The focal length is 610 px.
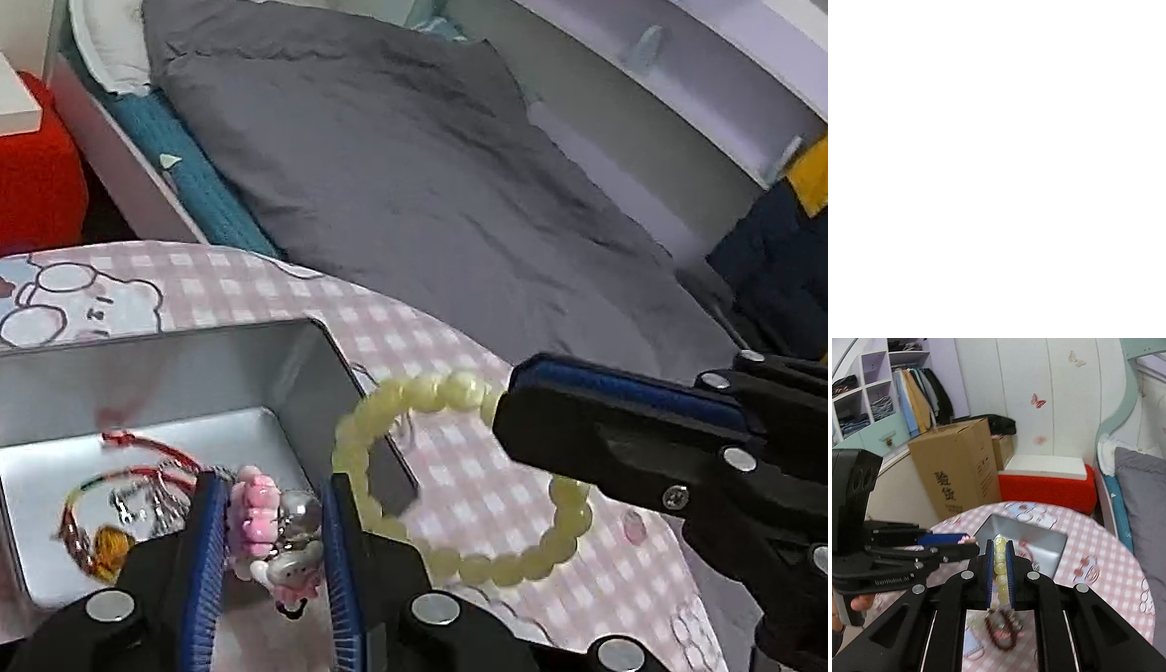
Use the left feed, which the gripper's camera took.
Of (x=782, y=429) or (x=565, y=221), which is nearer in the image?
(x=782, y=429)

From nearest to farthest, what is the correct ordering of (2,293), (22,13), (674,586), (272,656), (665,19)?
1. (272,656)
2. (2,293)
3. (674,586)
4. (22,13)
5. (665,19)

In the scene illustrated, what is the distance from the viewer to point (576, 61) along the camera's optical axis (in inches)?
62.66

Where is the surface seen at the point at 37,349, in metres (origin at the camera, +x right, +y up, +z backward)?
(-0.126, -0.004, -0.179)

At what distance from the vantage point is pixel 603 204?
1368mm

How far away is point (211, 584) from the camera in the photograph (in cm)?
8.7

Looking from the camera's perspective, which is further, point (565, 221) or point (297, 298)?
point (565, 221)

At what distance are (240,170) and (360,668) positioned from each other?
0.90 m

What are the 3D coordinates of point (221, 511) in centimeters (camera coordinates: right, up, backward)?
(-3.4, -3.2, -10.4)

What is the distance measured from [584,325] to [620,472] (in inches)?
33.88

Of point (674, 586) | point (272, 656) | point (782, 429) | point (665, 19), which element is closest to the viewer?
point (782, 429)

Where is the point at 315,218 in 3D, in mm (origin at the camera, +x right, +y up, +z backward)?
(-134, 162, -833)

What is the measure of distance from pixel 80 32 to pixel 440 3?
3.982 feet

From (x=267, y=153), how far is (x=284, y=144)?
1.62 inches

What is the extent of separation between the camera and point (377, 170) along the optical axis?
0.98 metres

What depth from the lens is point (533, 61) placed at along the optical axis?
1.69 metres

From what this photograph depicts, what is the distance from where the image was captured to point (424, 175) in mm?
1044

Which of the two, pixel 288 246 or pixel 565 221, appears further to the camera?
pixel 565 221

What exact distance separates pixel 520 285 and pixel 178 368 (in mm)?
750

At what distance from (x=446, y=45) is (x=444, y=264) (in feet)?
2.99

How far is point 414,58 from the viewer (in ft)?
4.47

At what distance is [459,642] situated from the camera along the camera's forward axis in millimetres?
73

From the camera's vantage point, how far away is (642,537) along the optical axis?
369mm
